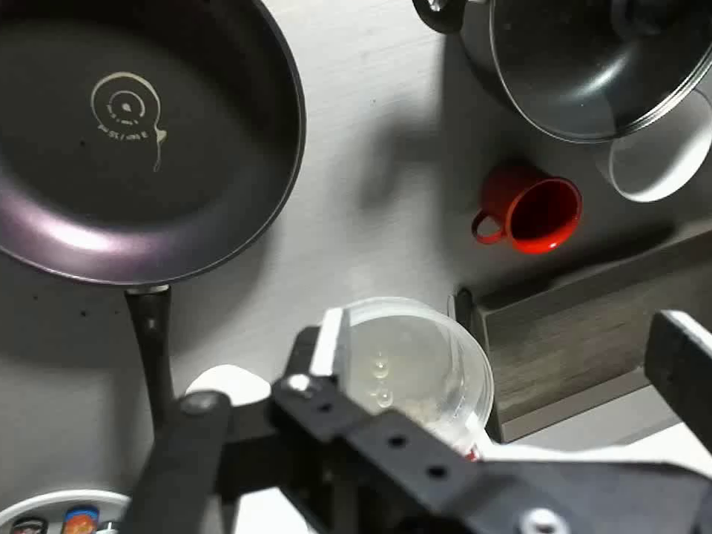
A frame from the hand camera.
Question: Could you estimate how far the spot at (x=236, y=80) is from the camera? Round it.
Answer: It's roughly 50 cm from the lens.

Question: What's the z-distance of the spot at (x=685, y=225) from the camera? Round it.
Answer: 70 cm.

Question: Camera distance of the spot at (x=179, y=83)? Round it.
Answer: The spot at (x=179, y=83) sits about 50 cm away.

